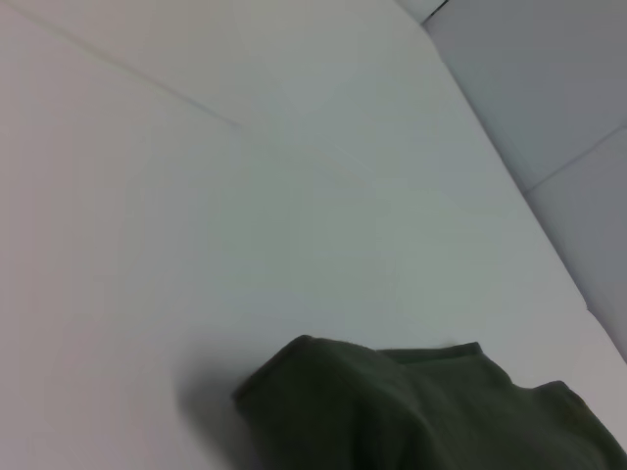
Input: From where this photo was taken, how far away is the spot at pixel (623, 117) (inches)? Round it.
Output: 30
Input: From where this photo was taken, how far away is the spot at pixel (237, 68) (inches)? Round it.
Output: 15
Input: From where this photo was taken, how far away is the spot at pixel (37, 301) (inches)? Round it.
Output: 7
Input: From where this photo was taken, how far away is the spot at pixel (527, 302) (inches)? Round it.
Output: 22
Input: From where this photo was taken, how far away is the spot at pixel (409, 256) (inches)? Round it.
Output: 16
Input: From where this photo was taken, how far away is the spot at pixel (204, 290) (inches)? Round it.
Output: 9
